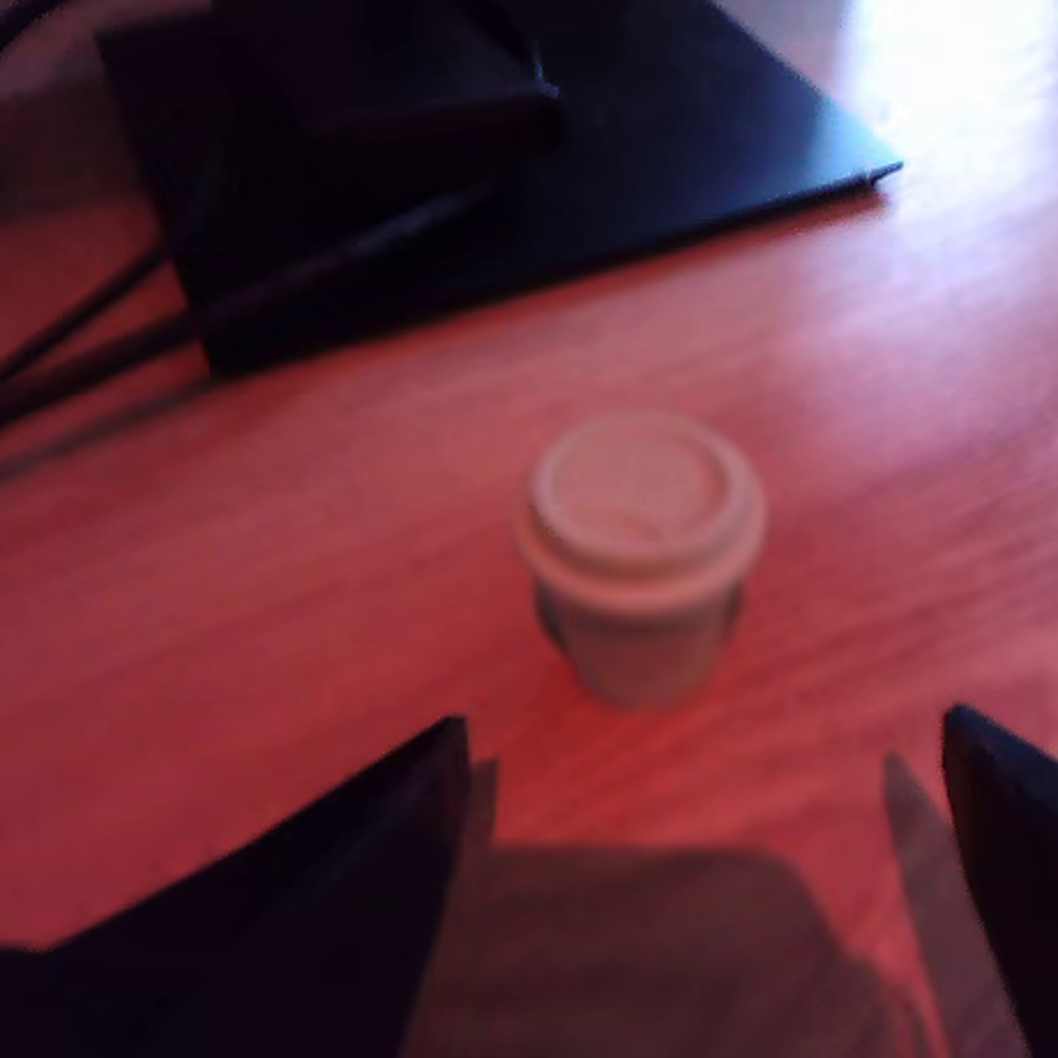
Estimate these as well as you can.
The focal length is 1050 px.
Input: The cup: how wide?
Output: It measures about 3.3 centimetres.
